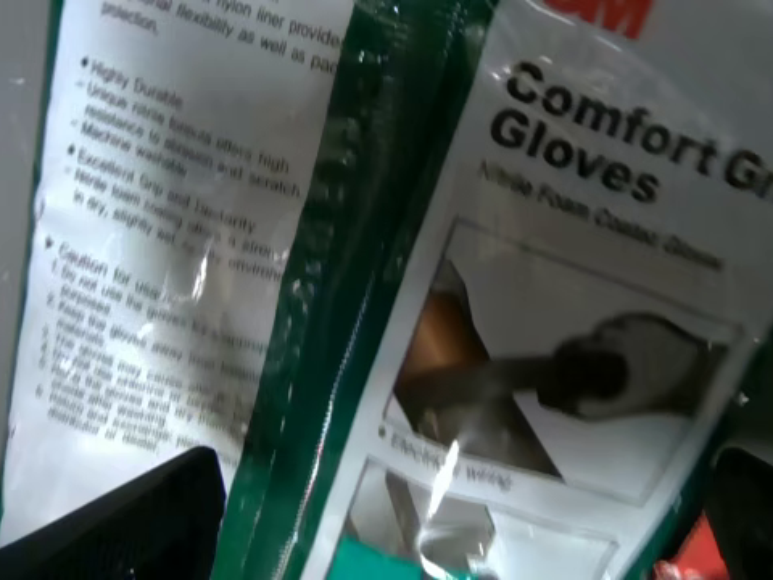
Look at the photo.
How far forward, along the gripper's axis, is the green packet at pixel [664, 152] from the tips of the jaws (inches)?
Answer: 0.5
If I want the fingers aimed exactly at the green packet at pixel [664, 152], how do I shift them without going forward (inches)? Count left and down as positive.
Answer: [-1.3, -2.2]
